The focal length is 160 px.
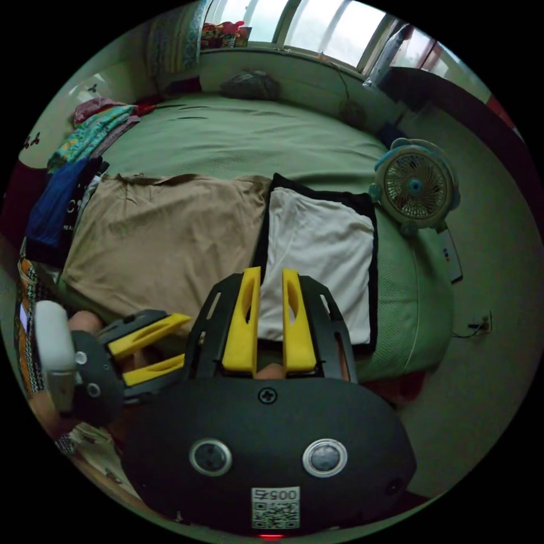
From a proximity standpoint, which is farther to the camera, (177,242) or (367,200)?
(367,200)

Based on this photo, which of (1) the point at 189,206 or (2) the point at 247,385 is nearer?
(2) the point at 247,385

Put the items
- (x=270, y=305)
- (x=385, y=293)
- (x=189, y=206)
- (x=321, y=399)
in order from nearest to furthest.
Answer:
(x=321, y=399), (x=270, y=305), (x=189, y=206), (x=385, y=293)

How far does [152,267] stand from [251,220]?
24.8cm

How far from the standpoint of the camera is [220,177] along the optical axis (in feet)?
1.273

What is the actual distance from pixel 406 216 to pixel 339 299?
1.438 ft

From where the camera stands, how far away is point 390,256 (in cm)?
40.7

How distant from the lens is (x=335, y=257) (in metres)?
0.325

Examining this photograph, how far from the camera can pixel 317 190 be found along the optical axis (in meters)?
0.413

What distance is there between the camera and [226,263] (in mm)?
313

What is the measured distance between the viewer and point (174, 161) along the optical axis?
375 millimetres

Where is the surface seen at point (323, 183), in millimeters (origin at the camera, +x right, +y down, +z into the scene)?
(154, -287, 429)

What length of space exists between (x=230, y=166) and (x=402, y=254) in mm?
619

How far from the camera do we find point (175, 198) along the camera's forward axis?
32.3 cm

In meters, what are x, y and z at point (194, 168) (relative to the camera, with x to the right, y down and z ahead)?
(-0.244, -0.328, 0.380)

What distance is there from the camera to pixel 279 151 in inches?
18.32

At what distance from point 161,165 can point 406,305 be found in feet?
2.904

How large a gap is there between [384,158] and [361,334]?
0.562 m

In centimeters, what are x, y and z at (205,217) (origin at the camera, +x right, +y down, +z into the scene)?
(-15.6, -13.3, 32.4)

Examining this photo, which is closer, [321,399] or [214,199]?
[321,399]

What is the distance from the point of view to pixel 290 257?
0.302 m

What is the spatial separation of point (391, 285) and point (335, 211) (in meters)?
0.261

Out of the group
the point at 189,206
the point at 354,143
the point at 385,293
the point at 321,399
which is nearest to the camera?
the point at 321,399
